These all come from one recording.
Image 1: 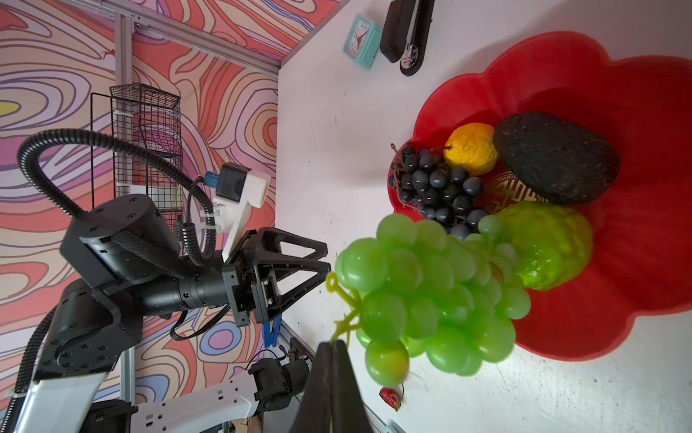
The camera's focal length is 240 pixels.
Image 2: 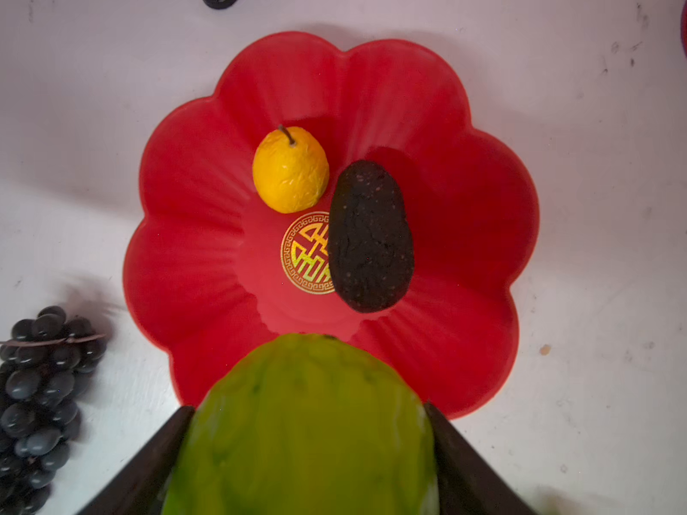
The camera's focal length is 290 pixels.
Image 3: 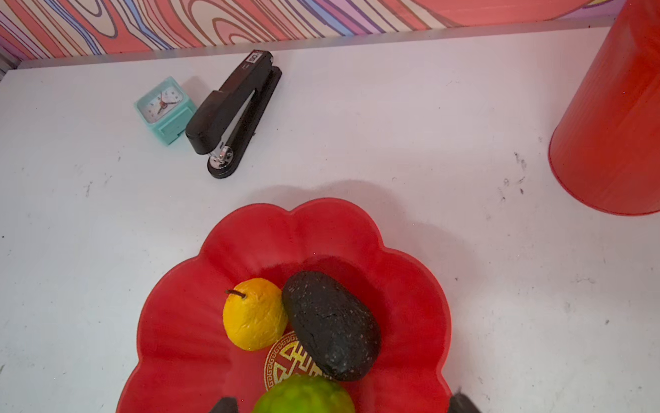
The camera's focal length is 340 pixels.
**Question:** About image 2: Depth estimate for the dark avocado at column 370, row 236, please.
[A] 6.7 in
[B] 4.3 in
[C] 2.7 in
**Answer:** [A]

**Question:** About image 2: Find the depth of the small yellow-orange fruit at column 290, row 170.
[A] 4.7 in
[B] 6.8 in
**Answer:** [B]

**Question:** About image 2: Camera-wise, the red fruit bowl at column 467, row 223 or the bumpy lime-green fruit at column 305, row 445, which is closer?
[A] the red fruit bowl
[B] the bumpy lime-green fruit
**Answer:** [B]

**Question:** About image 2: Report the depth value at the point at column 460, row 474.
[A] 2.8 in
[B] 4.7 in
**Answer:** [A]

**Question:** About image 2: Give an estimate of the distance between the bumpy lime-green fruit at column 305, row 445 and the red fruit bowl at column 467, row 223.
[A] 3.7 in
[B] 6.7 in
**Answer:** [B]

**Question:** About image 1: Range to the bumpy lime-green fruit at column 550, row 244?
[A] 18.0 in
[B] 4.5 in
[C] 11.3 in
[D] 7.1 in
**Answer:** [D]

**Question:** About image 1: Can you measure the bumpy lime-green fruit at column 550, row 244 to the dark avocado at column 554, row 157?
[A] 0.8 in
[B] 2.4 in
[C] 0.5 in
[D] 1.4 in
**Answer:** [B]

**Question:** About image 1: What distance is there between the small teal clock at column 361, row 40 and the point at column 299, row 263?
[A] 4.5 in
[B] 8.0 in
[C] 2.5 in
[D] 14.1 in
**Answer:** [D]

